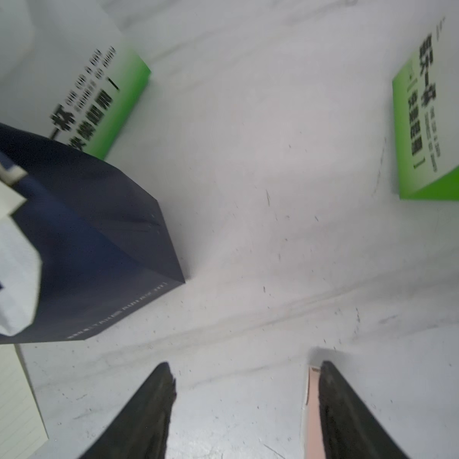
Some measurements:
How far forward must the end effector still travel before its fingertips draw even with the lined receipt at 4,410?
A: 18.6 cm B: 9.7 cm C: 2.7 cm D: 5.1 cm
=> B
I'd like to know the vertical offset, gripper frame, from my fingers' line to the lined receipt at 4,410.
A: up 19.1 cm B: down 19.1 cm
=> B
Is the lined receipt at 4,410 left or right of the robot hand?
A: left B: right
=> A
